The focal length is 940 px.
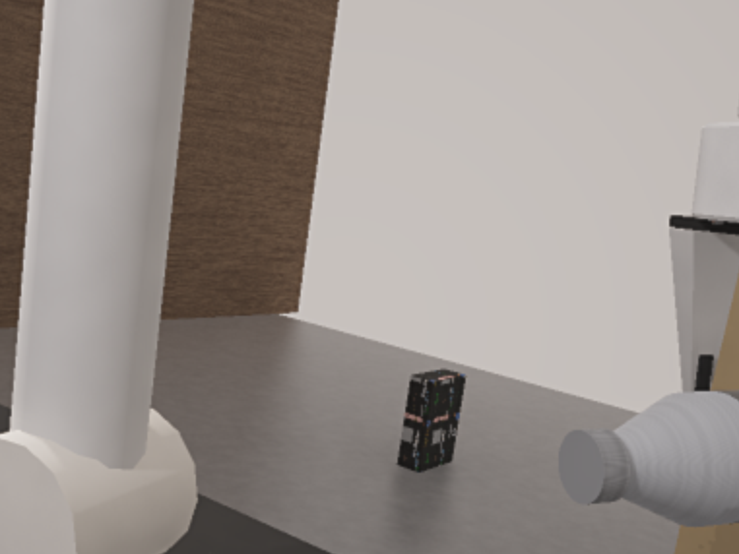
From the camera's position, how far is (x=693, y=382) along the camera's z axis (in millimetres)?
439

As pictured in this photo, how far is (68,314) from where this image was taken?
0.521 m

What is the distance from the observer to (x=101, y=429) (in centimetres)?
53.6

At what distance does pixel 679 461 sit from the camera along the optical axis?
376 mm

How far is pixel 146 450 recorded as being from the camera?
576 mm
